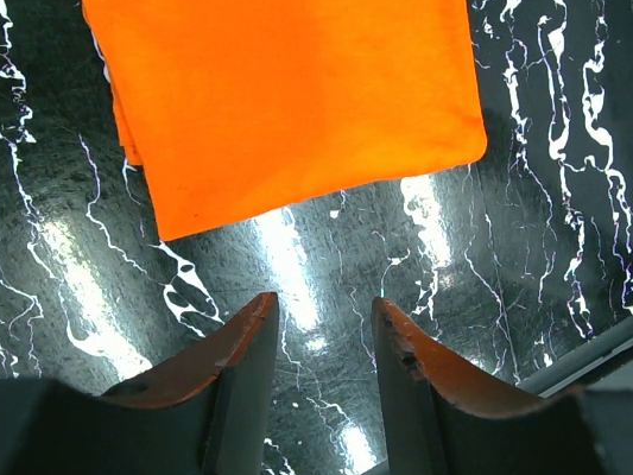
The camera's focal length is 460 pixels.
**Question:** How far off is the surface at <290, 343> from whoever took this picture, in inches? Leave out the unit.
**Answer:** 12.0

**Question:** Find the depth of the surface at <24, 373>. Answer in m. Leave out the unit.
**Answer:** 0.257

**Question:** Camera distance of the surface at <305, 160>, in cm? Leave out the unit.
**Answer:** 25.7

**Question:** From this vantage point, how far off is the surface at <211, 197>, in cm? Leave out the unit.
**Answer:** 25.0

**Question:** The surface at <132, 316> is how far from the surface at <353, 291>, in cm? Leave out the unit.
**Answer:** 13.9

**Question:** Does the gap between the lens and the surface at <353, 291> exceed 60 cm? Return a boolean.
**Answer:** false

